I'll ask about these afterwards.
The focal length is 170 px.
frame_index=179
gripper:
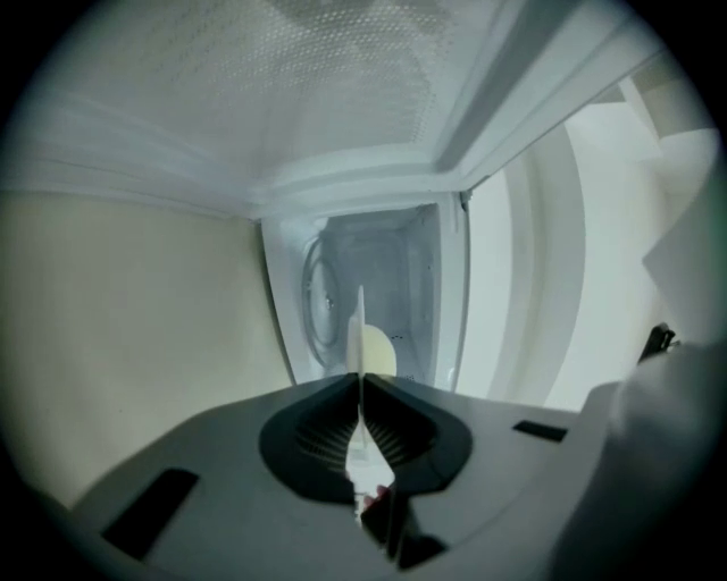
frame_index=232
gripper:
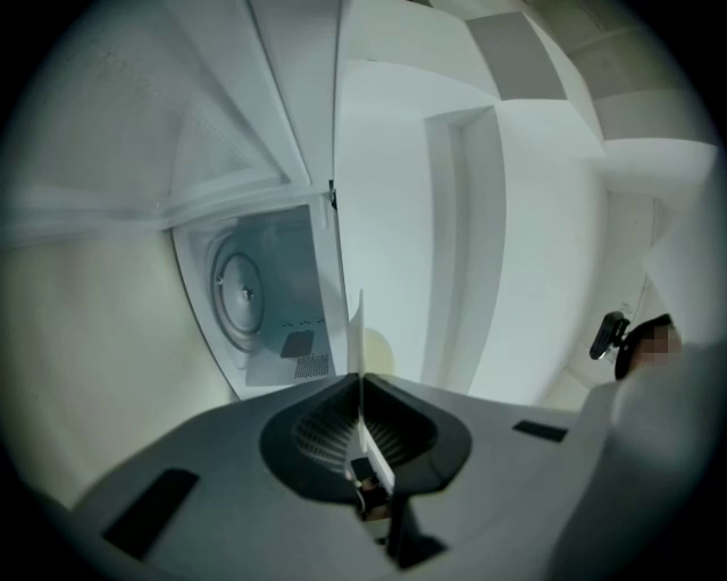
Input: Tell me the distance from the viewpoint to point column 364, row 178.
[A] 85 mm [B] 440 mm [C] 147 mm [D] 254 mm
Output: [B]
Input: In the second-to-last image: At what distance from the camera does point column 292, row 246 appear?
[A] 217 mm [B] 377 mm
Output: [A]
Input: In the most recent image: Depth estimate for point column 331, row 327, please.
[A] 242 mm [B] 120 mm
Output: [A]
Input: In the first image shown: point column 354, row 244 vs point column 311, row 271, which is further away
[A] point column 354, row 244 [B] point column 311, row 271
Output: [A]
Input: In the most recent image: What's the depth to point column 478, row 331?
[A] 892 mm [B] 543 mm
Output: [B]
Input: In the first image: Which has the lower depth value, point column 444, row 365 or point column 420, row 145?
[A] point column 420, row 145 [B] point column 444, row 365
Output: [A]
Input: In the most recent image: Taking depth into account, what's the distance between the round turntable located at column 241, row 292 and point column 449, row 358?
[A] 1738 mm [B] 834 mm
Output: [B]
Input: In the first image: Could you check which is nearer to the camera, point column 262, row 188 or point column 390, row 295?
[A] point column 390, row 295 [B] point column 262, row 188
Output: [B]
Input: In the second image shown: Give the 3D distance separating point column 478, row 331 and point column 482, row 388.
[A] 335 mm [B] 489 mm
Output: [A]
